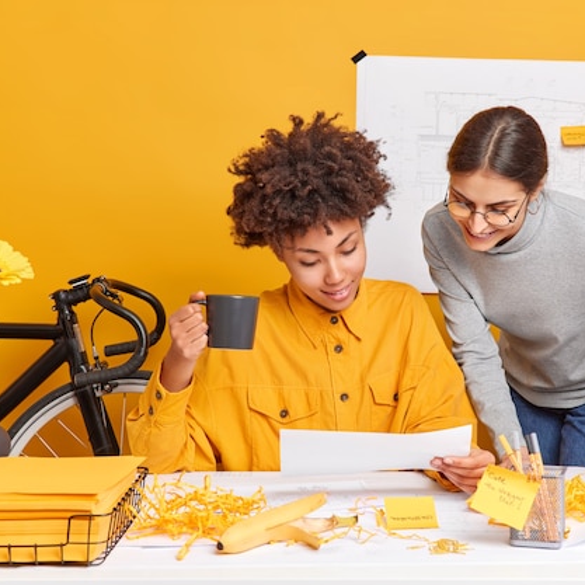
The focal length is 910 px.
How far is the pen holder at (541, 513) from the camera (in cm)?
122.2
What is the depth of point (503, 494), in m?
1.22
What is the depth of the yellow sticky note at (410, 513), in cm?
133.4
